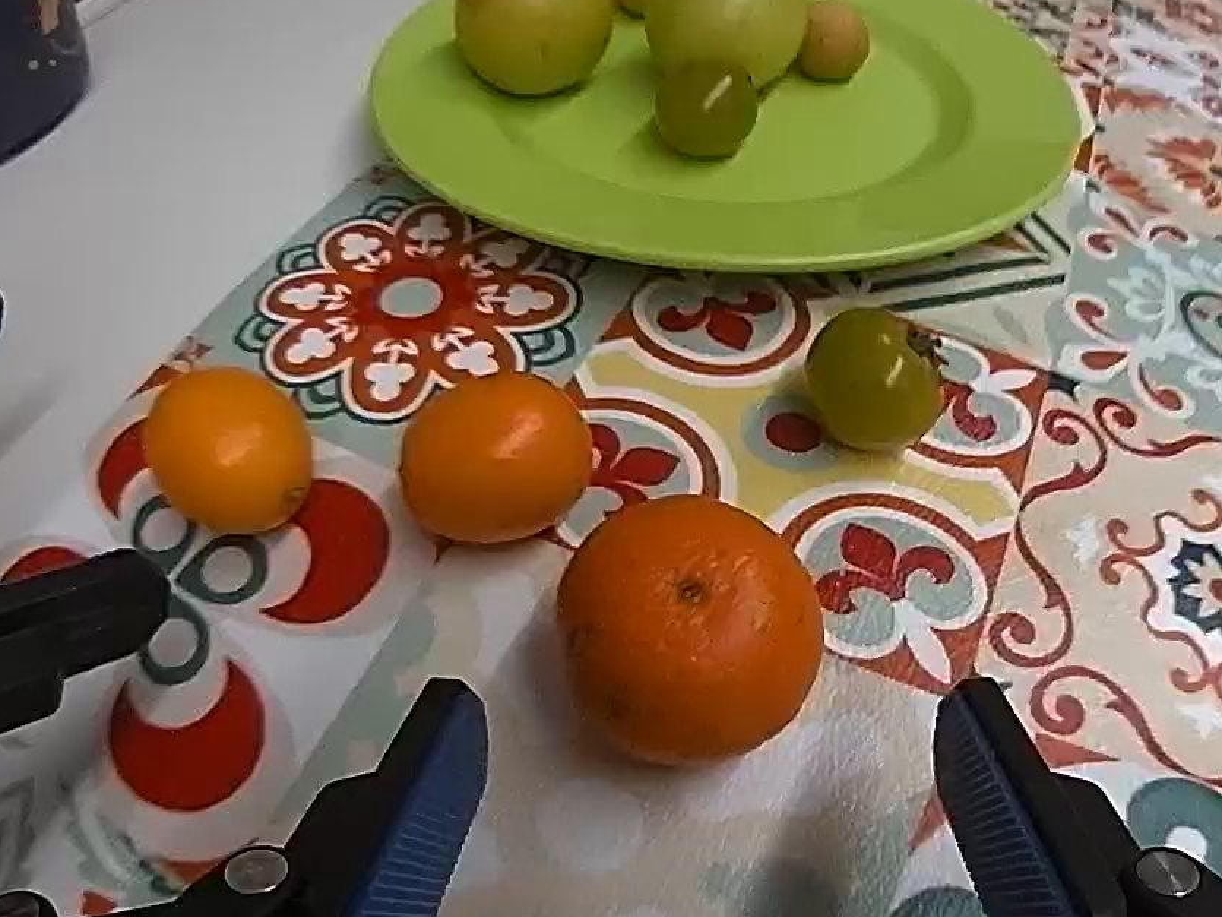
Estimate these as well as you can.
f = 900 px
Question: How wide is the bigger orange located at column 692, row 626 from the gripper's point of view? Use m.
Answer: 0.038 meters

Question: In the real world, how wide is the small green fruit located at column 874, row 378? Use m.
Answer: 0.028 meters

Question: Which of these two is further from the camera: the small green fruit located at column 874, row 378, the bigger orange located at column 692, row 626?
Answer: The small green fruit

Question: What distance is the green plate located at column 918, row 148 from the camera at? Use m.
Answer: 0.254 meters

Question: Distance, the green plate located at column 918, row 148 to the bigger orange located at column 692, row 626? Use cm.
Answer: 18.4 centimeters

